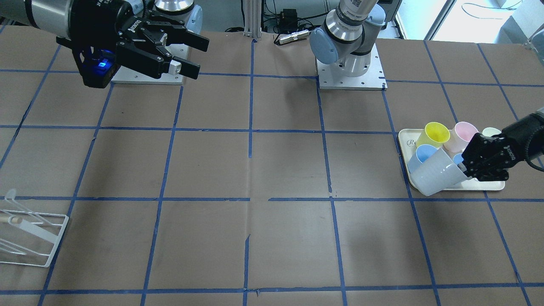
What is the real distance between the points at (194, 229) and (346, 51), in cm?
69.6
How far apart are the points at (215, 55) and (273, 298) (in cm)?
87.6
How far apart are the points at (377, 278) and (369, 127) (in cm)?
47.7
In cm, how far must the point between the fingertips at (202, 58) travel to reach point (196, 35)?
5.0
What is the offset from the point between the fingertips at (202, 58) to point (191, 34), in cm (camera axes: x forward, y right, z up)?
1.7, -2.2, 4.5
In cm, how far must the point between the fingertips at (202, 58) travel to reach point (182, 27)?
6.7
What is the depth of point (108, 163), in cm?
88.9
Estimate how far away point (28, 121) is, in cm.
94.4
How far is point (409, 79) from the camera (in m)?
1.113
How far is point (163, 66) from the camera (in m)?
0.393
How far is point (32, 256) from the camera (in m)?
0.744
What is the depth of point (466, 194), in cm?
89.5
